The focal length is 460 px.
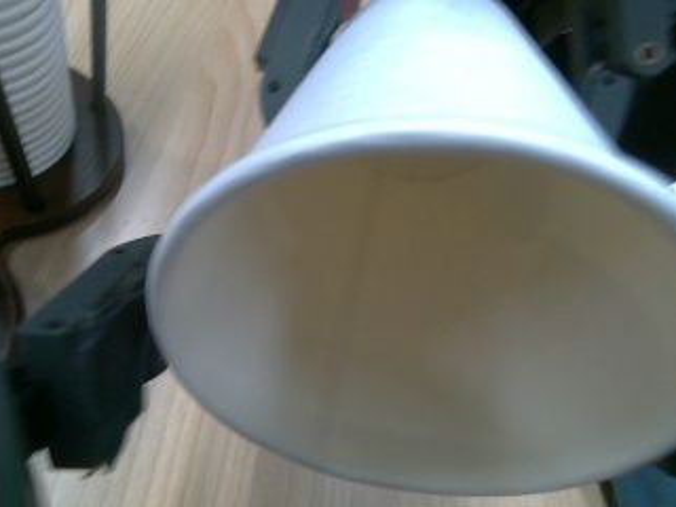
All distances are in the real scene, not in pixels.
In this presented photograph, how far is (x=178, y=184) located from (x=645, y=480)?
0.26 meters

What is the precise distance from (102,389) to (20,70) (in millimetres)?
140

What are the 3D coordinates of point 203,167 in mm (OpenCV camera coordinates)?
(-72, -46, 240)

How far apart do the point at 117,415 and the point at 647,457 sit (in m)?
0.08

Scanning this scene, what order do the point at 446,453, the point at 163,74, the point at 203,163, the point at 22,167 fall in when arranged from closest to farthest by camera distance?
1. the point at 446,453
2. the point at 22,167
3. the point at 203,163
4. the point at 163,74

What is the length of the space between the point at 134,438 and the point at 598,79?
7.13 inches

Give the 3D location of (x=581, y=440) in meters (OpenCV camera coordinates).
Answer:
(0.040, 0.031, 0.078)

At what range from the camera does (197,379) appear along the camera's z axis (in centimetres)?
7.7

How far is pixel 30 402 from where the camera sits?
0.207 ft

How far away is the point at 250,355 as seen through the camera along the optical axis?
0.281ft

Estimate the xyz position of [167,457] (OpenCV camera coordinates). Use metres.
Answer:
(-0.063, 0.076, 0.165)

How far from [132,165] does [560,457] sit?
21.7cm

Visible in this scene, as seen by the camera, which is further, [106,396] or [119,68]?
[119,68]

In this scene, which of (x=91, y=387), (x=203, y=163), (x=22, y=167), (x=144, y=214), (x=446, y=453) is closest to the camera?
(x=91, y=387)

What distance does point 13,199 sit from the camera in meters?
0.18

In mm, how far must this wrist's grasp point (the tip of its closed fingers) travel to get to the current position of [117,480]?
116

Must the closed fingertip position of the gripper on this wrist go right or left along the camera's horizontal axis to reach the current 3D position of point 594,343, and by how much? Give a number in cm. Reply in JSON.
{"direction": "right", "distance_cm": 4.0}

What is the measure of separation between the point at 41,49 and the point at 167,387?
0.436 ft

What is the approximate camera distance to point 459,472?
86mm

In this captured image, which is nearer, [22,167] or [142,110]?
[22,167]

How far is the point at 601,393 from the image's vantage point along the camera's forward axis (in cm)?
7.7

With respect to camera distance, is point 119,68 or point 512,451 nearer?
point 512,451

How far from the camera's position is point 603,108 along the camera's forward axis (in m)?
0.10

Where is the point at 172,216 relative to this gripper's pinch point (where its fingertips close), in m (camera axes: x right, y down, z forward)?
(-0.084, -0.026, 0.105)

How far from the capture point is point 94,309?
0.221 ft

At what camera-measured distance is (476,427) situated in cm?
8.8

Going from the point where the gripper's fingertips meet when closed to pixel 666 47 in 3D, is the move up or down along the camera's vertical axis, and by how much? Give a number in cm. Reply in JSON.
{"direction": "up", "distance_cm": 5.5}
